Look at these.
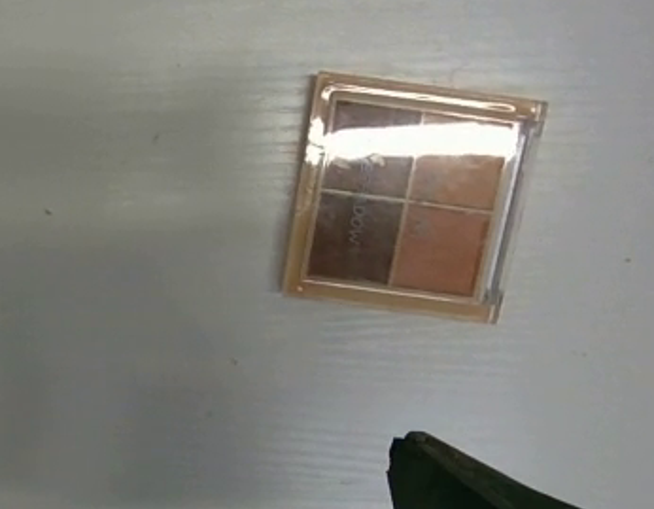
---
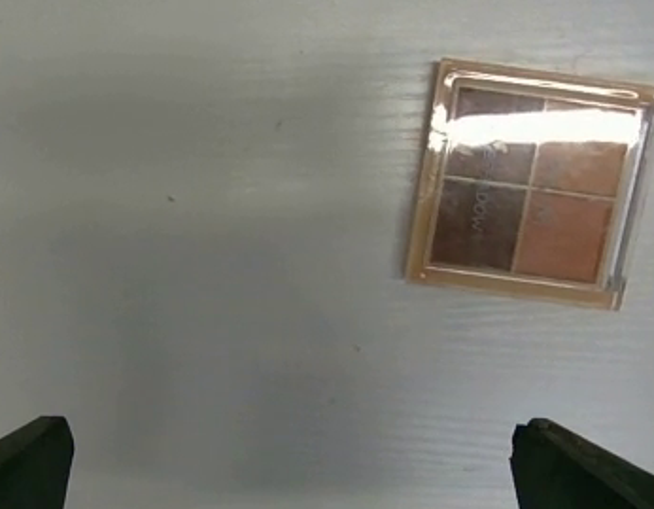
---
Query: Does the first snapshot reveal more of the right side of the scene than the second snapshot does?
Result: Yes.
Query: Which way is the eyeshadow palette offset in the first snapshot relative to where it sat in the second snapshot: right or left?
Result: Left.
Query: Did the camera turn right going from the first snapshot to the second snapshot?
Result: No.
